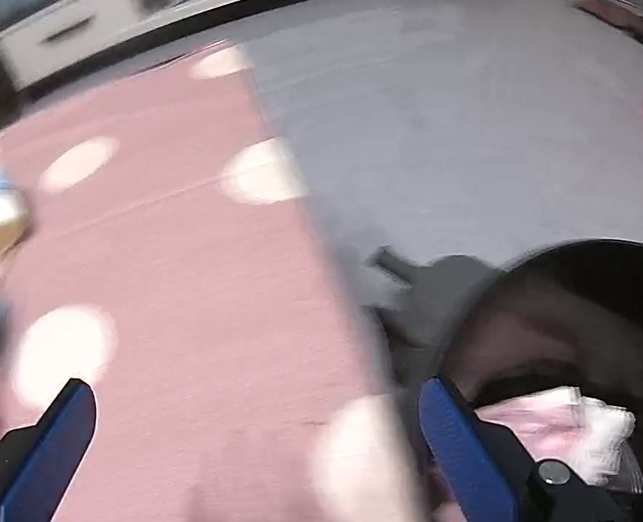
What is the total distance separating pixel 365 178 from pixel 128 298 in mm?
724

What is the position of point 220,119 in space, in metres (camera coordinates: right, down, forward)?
(-0.082, -0.118, 0.357)

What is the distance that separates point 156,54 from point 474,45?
1.19 metres

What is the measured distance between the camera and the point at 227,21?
65.47 inches

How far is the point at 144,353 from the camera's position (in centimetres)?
22.3

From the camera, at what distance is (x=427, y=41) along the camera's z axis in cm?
129.6

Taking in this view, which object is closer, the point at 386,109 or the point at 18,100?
the point at 386,109

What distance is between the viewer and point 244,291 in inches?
9.51

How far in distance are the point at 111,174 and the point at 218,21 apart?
1631mm

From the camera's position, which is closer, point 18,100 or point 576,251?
point 576,251

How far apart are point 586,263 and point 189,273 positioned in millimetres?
229

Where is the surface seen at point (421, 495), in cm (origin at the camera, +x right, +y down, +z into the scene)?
(4.3, 9.4, 16.3)

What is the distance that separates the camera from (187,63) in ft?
1.47

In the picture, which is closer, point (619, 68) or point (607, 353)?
point (607, 353)

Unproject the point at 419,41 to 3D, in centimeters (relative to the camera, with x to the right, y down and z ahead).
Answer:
(33.1, -69.5, 130.5)

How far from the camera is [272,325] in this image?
225 mm

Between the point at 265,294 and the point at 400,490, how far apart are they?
12.2cm

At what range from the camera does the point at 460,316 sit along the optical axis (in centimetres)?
20.5

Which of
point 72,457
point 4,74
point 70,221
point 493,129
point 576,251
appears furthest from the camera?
point 4,74

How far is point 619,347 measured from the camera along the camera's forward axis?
258mm

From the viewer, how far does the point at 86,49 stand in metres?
1.50

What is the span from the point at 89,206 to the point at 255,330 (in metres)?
0.18

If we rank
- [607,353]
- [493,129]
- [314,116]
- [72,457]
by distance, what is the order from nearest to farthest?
1. [72,457]
2. [607,353]
3. [493,129]
4. [314,116]
